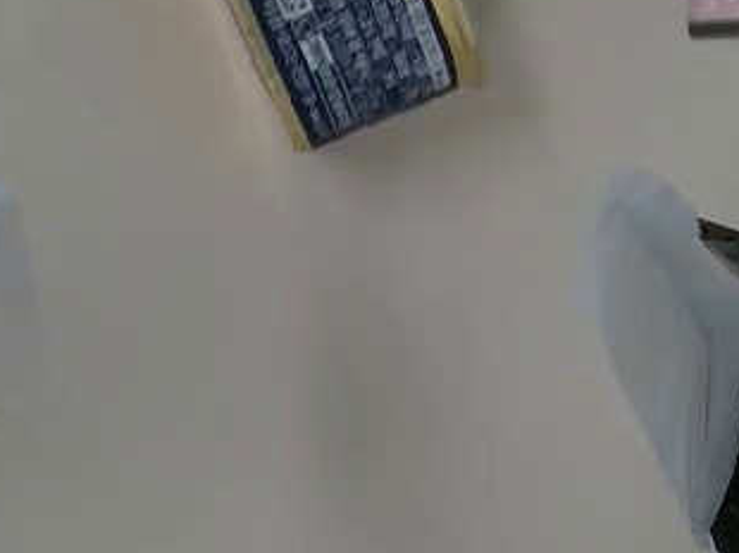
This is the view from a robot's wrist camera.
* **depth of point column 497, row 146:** 0.289 m
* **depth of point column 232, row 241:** 0.279 m
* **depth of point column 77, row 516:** 0.291 m
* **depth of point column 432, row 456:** 0.312 m
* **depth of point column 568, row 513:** 0.328 m
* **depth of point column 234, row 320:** 0.285 m
